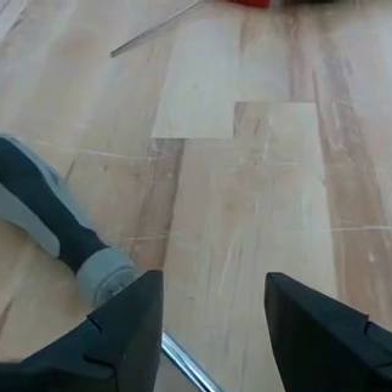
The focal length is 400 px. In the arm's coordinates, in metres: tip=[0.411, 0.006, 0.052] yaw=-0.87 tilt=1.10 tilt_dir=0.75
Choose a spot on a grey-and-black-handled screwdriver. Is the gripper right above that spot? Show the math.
Grey-and-black-handled screwdriver: pixel (37, 203)
Where the gripper would land: (220, 358)
Gap right in the picture ≈ -0.069 m
Gap up in the picture ≈ 0.056 m
Picture right, in the arm's axes = (cos(yaw), sin(yaw)) = (cos(-0.87), sin(-0.87)) = (0.645, -0.764)
Picture up, in the arm's axes = (-sin(yaw), cos(yaw)) = (0.764, 0.645)
Move = gap right × picture right + gap up × picture up = -0.069 × (0.645, -0.764) + 0.056 × (0.764, 0.645) = (-0.002, 0.089) m
Target = tip + move = (0.411, 0.006) + (-0.002, 0.089) = (0.409, 0.095) m
Length of the move = √((-0.002)² + 0.089²) = 0.089 m
Lined up (within 0.02 m)? 0.089 ≥ 0.02, so no
